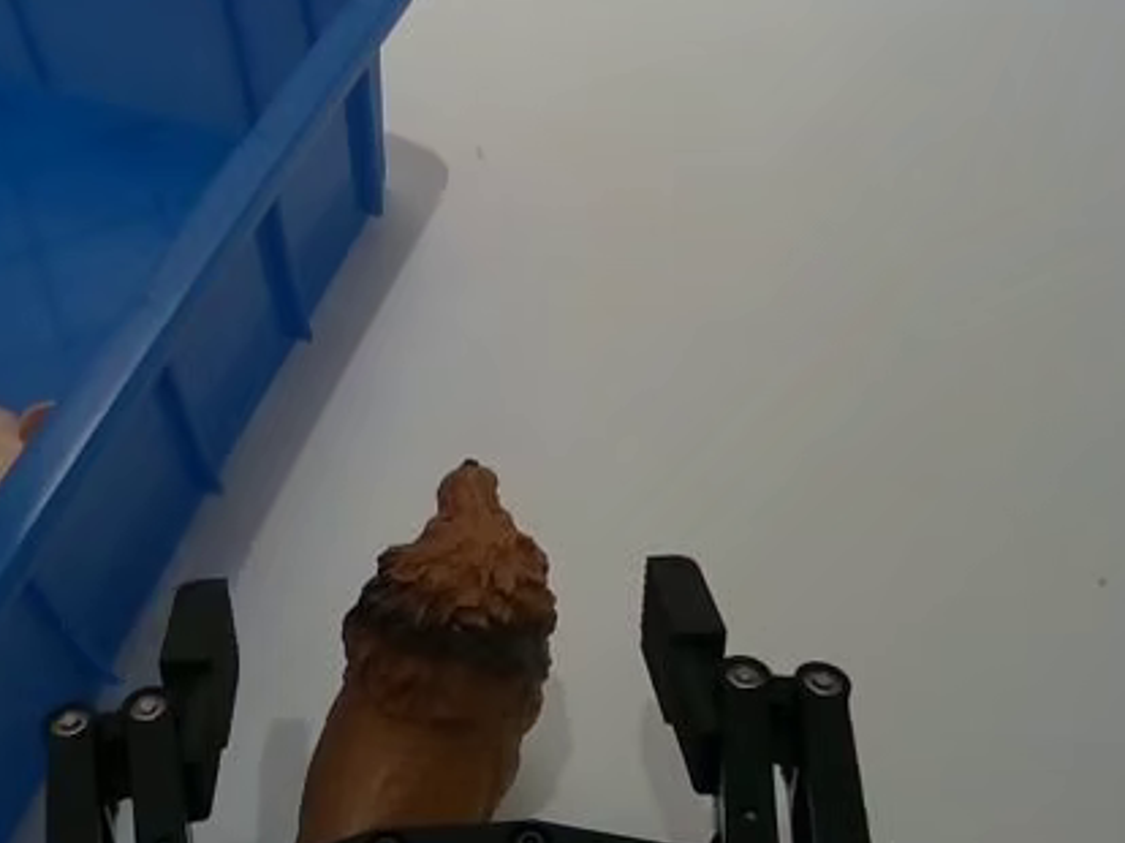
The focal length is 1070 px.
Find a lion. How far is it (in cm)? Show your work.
Position in the image: (438, 664)
Edge pixels: (343, 645), (541, 693)
Size in the image = √((541 − 343)² + (693 − 645)²) = 204 px
Real size ≈ 3.1 cm
Depth = focal length × real size ÷ size in the image = 1070 × 3.1 ÷ 204 = 16.3 cm
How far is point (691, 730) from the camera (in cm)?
15.0
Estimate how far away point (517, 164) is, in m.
0.310
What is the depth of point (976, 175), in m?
0.299
